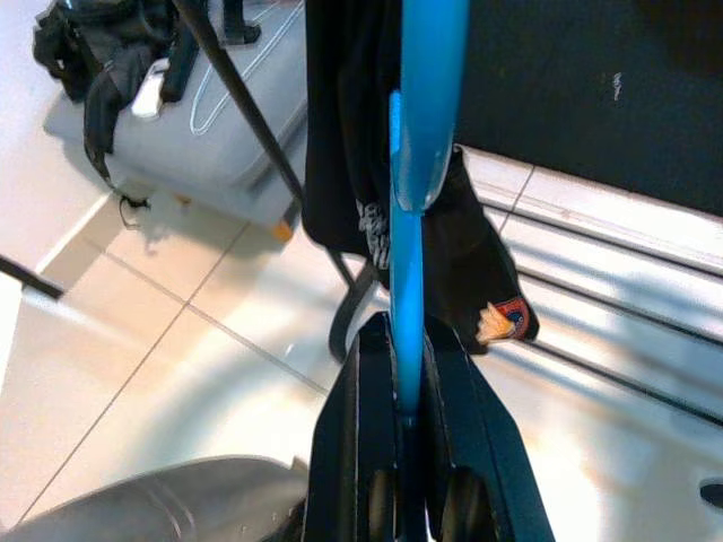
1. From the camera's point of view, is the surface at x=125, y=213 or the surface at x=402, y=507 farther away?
the surface at x=125, y=213
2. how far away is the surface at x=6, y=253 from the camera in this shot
106.4 centimeters
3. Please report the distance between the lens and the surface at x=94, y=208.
116.6 centimeters
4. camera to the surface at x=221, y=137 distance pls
77.2 centimeters
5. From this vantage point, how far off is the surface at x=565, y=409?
77.4 centimeters
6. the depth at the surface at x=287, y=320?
99.0 centimeters
